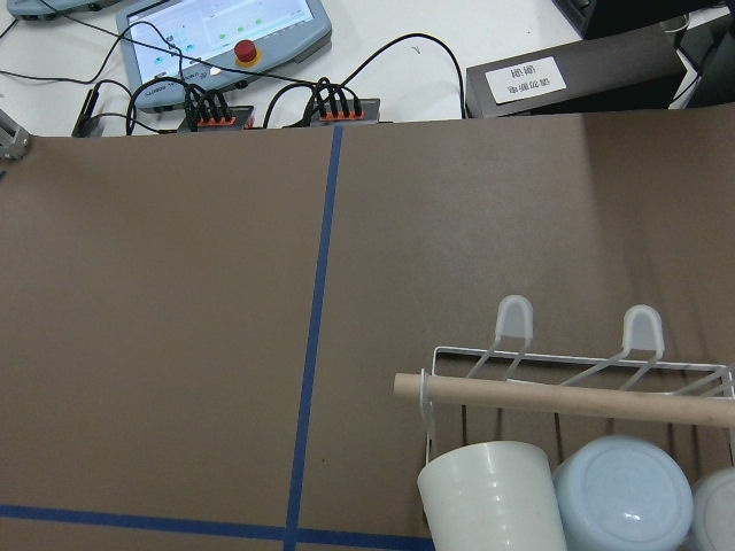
What's the spatial distance between point (389, 126) and point (97, 254) (metres)?
Answer:
The distance separating point (389, 126) and point (97, 254) is roughly 0.334 m.
What's the depth to point (595, 171) (metres)?
Answer:
From the lens, point (595, 171) is about 0.503 m away.
Distance of point (97, 254) from the lens (metres)?
Answer:
Relative to the camera, point (97, 254) sits at a depth of 0.552 m.
Please tell me the depth of point (70, 330) as seen from the camera. Answer in metres.
Answer:
Along the camera's viewing axis, point (70, 330) is 0.522 m out.
What's the depth to point (616, 335) (metres)?
Answer:
The camera sees point (616, 335) at a depth of 0.441 m.
How much farther away does point (466, 113) sit than point (307, 196) (metres)?
Answer:
How much farther point (466, 113) is than point (307, 196) from the camera: 0.118 m.
